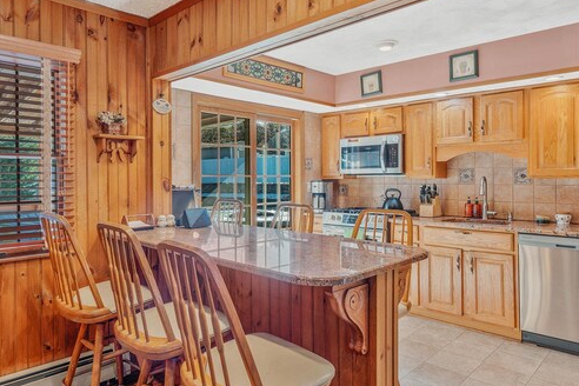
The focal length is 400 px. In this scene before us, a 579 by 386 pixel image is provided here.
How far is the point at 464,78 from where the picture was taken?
12.3 ft

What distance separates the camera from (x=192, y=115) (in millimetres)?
3593

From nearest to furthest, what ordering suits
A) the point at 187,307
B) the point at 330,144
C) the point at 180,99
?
1. the point at 187,307
2. the point at 180,99
3. the point at 330,144

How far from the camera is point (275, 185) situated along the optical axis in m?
4.63

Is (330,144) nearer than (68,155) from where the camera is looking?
No

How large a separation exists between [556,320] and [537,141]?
146 cm

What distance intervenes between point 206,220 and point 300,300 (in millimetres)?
1092

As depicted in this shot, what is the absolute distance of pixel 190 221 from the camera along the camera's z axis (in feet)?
8.81

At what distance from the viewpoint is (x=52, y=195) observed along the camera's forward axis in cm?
238

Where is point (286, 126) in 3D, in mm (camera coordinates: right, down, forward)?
(-43, -791, 4758)

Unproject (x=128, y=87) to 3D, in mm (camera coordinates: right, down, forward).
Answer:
(-1134, -742, 2734)

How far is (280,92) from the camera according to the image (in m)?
3.91

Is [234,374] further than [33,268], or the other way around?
[33,268]

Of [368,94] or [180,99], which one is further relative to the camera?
[368,94]

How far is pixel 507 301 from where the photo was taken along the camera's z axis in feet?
11.6

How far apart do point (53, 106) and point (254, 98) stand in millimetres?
1990

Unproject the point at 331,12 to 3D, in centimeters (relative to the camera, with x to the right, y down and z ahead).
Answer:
(18, -80, 177)

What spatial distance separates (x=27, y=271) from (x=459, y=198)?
12.9 feet

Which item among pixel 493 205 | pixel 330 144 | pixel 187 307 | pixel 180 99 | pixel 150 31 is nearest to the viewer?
pixel 187 307

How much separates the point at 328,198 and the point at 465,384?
2.79 metres

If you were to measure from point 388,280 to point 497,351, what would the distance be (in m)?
2.22

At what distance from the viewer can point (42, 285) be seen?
2321 millimetres

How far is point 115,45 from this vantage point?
2.64 meters
